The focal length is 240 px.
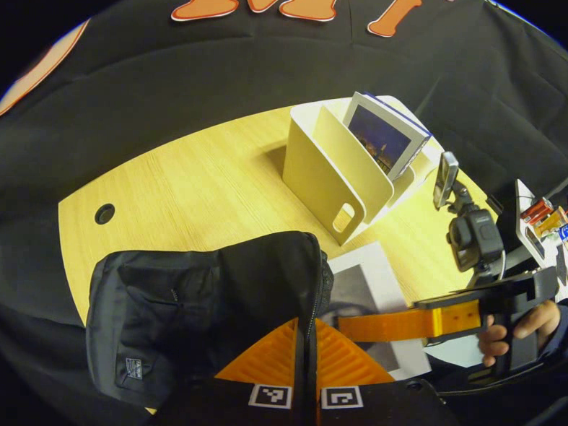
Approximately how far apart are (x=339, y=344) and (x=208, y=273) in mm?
289

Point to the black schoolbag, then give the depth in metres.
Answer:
[183, 307], 0.304 metres

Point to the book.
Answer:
[367, 287]

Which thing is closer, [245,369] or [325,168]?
[245,369]

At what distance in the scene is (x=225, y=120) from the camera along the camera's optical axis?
25.71 inches

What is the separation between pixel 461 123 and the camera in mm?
818

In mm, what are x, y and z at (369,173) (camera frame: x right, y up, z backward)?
(159, 87, -411)

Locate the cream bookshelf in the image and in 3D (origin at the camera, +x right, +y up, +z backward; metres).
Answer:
(328, 174), at (0.072, 0.074, -0.376)

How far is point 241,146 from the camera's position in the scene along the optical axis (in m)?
0.601

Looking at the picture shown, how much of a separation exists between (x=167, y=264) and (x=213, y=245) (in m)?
0.107

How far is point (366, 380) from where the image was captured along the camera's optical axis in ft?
0.220

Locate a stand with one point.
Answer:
(356, 182)

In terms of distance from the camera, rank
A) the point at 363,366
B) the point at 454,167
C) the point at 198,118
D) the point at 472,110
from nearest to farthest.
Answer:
the point at 363,366, the point at 454,167, the point at 198,118, the point at 472,110

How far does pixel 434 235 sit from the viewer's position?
1.648ft

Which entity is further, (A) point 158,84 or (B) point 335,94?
(B) point 335,94

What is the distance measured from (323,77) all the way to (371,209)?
0.541 m

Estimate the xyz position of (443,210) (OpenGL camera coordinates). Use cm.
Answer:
(46.4, 2.0, -56.1)

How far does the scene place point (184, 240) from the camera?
0.424m

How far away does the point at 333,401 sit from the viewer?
53 mm

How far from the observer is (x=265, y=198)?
50.4 centimetres

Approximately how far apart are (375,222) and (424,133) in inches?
10.36
